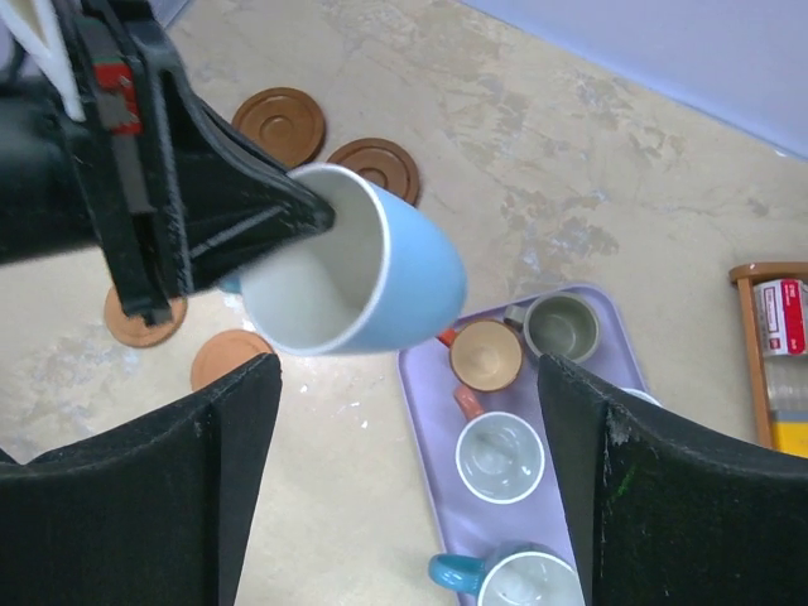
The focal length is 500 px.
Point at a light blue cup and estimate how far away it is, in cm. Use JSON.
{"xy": [335, 280], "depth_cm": 26.0}
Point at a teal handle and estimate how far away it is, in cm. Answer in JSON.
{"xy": [458, 573], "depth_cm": 36.5}
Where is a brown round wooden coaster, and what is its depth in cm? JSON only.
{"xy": [282, 120], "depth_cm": 56.5}
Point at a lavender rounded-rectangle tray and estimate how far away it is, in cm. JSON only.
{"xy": [472, 524], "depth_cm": 45.5}
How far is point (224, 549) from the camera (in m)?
0.105
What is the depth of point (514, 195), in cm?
52.8
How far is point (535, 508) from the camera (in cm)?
45.3
